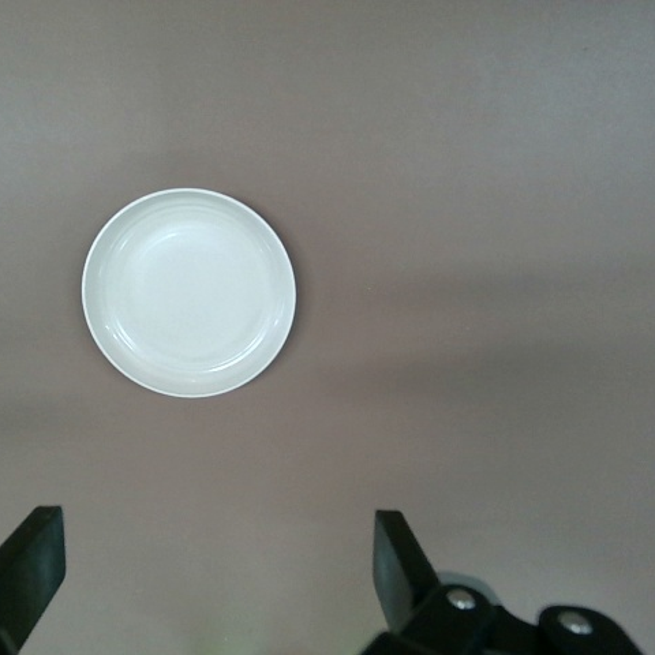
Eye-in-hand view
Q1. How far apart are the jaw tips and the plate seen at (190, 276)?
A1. It measures 365 millimetres.

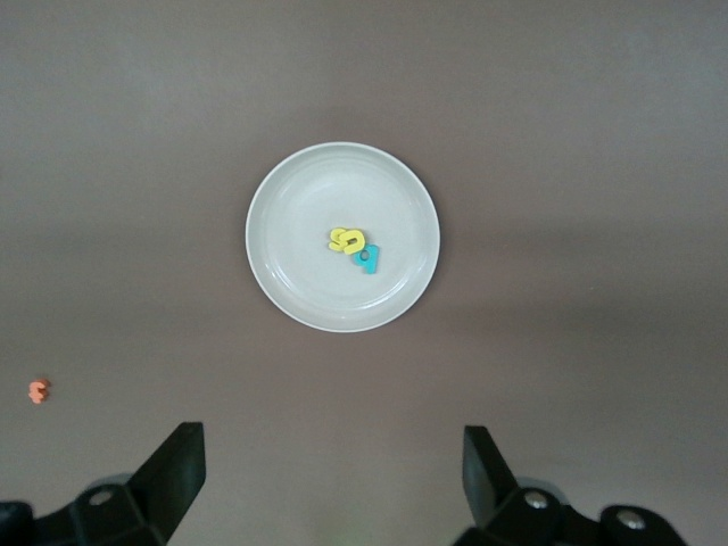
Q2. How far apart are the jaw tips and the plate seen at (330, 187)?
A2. It measures 329 millimetres.

